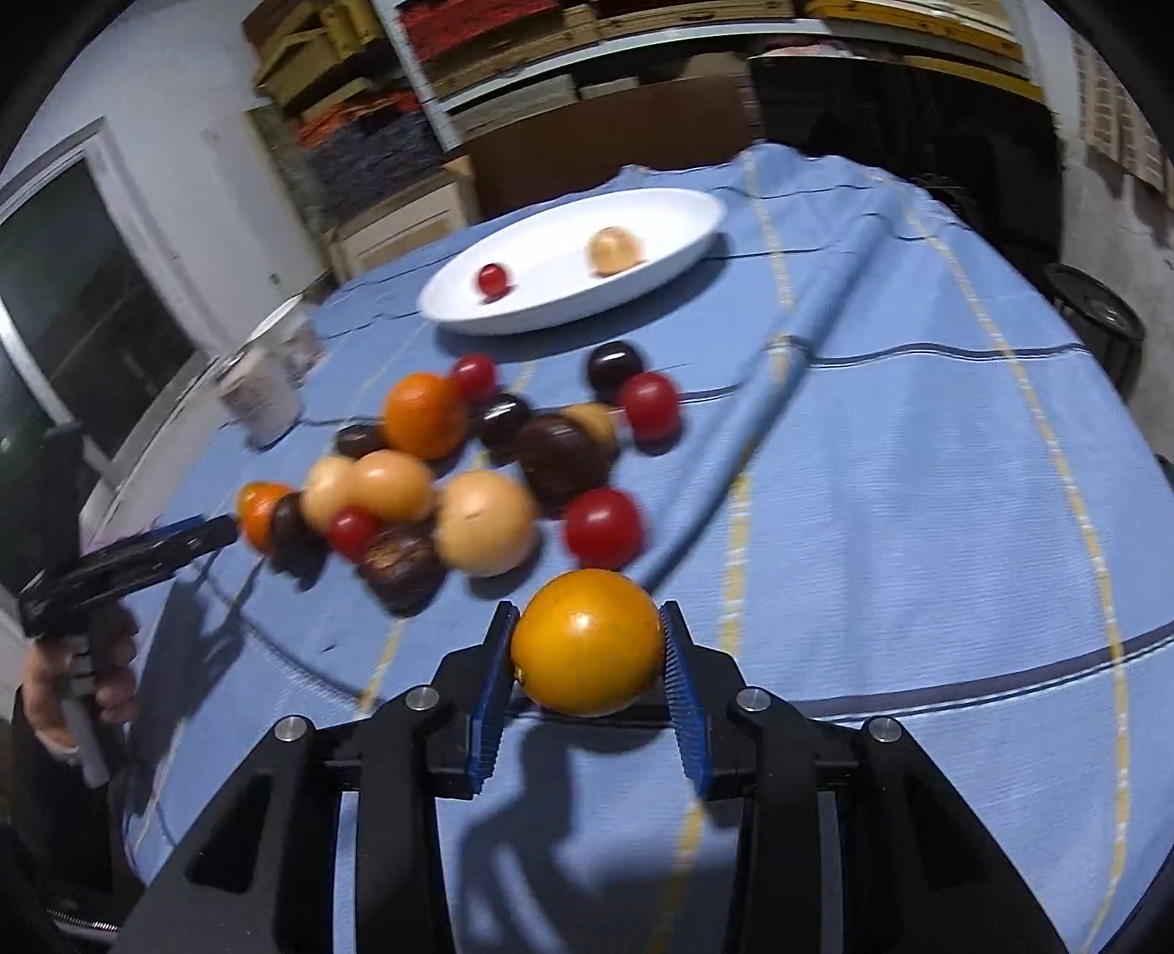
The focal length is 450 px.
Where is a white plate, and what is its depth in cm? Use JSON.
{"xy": [540, 249], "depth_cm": 39.2}
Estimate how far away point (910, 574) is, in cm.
12.3
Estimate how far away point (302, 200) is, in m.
1.157
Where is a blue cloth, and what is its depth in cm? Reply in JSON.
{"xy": [939, 538], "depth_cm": 12.6}
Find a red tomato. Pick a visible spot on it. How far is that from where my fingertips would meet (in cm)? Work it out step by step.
Where the fingertips would meet: at (593, 624), depth ≈ 12.9 cm
Red tomato: at (601, 528), depth ≈ 14.8 cm
Ahead = object depth - fingertip depth = 14.8 - 12.9 = 1.9 cm
Right of the fingertips ≈ 0.3 cm
Down from the fingertips ≈ -2.7 cm
Distance = √(ahead² + right² + down²) = √(1.9² + 0.3² + (-2.7)²) = 3.3 cm
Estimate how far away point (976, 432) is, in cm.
14.1
